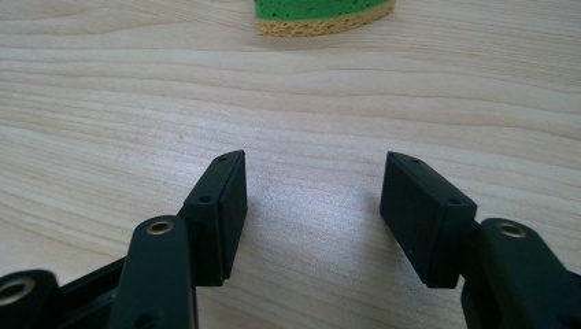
Query: Has the sponge located at [322, 18] got more than 6 cm of space between it and the camera?
Result: Yes
Query: Between the point at [285, 71] and the point at [417, 150], which is at greater depth?
Result: The point at [285, 71]
Query: Could you estimate how far the point at [218, 289] is from the camera in cm?
Result: 9.6 cm
